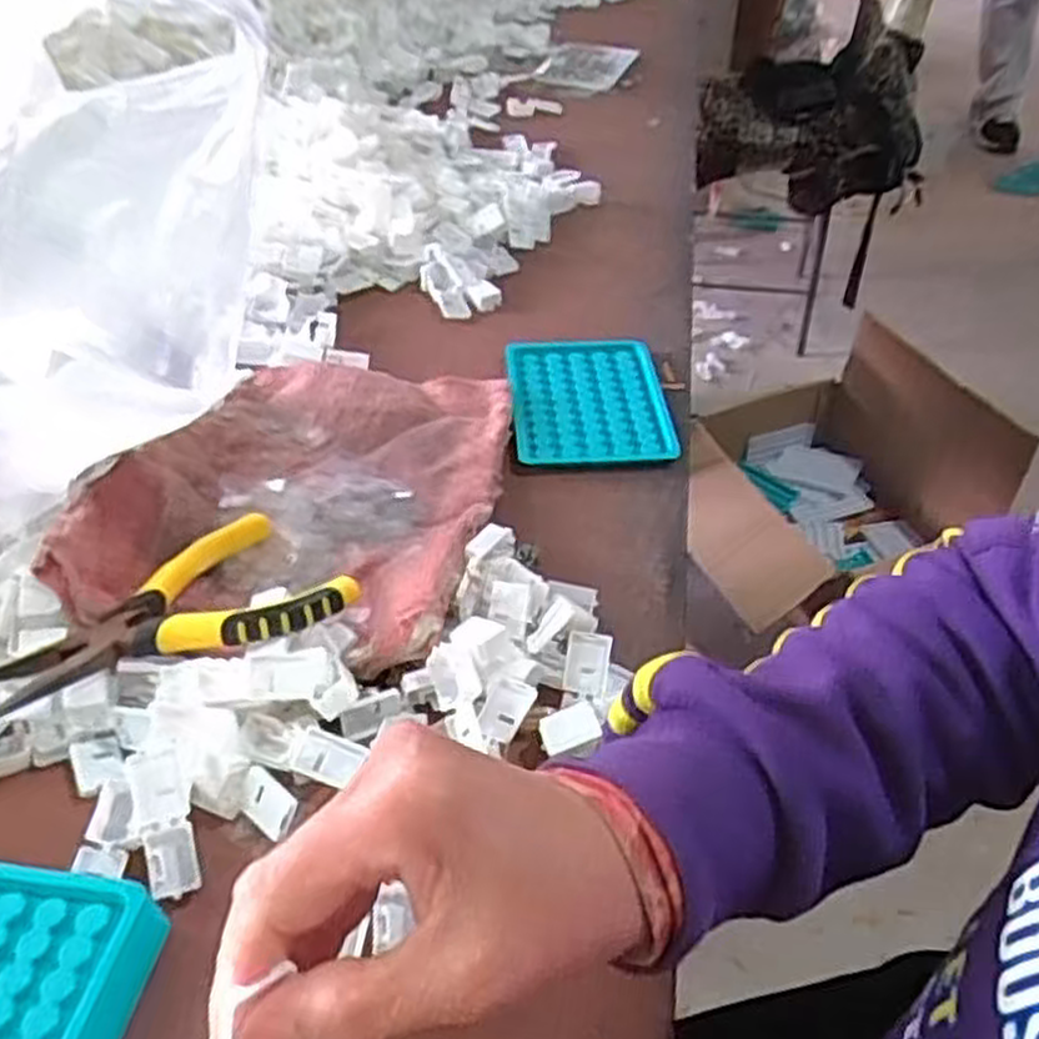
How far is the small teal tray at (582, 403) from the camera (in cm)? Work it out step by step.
Edges: (510, 403), (669, 404)
Physical span: about 10.0 cm
Span in pixels = sqrt((669 - 510)^2 + (404 - 403)^2) = 159 px
Focal length: about 980 px
Depth = focal length * physical span / span in pixels = 980 * 10.0 / 159 = 61.6 cm
